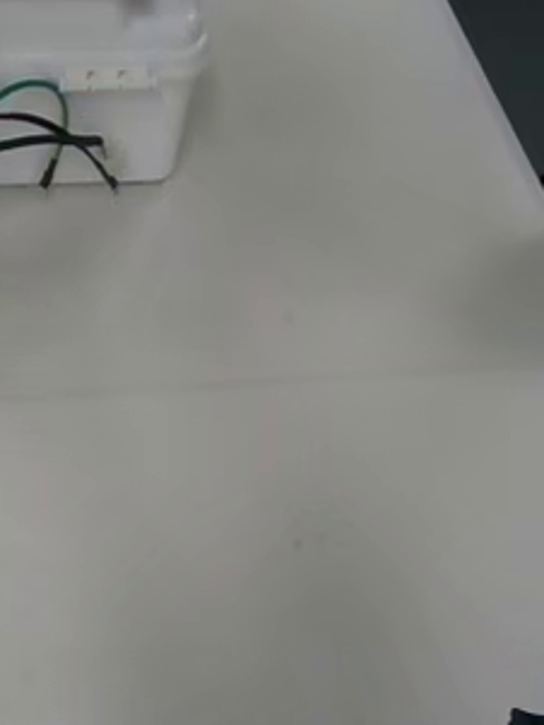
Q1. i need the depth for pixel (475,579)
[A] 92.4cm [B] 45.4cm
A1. [B] 45.4cm

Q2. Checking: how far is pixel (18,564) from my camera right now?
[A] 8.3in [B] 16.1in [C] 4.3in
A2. [B] 16.1in

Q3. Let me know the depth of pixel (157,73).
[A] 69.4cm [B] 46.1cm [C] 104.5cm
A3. [B] 46.1cm

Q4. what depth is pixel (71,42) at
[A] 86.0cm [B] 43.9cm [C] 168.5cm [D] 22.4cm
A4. [B] 43.9cm

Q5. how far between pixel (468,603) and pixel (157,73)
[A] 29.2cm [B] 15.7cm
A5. [A] 29.2cm

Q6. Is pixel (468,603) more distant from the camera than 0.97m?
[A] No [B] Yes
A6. [A] No

